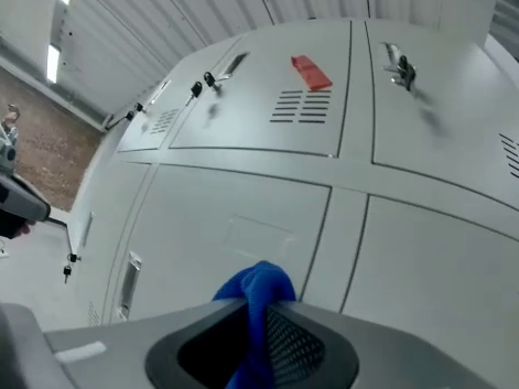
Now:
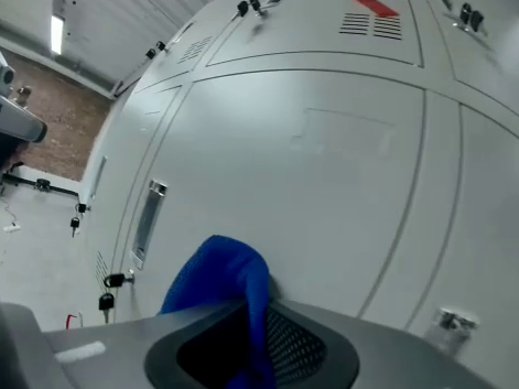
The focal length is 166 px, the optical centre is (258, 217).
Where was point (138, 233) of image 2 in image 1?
[122, 293]
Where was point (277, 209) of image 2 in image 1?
[210, 295]
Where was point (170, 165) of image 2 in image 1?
[142, 244]
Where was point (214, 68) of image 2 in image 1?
[174, 153]
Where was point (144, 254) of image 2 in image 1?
[128, 311]
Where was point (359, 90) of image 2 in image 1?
[272, 196]
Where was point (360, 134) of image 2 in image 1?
[266, 241]
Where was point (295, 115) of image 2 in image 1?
[224, 219]
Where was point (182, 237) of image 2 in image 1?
[153, 304]
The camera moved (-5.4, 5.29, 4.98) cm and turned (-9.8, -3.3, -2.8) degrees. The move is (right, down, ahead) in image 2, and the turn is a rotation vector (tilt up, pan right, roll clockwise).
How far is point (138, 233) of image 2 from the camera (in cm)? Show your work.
Same point in image 1: (122, 293)
Lens distortion: too large to triangulate
Depth ~ 18.5 cm
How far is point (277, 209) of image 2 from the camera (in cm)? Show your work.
Same point in image 1: (210, 295)
Lens distortion: too large to triangulate
Depth ~ 11.4 cm
